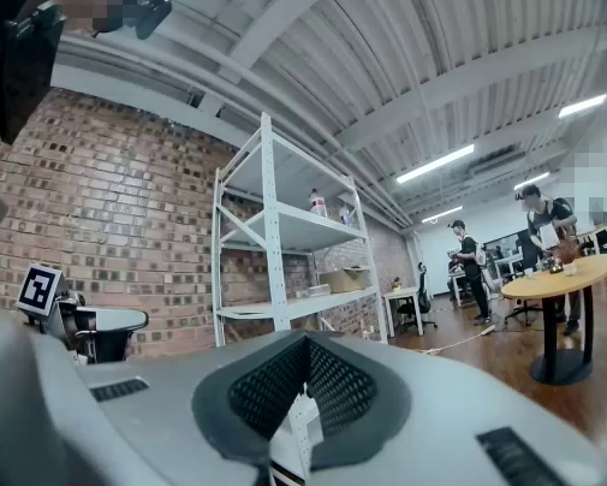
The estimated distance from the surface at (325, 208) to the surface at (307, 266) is 69 cm.
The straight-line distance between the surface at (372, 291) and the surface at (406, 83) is 223 cm.
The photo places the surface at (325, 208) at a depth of 123 cm.
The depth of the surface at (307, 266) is 173 cm.
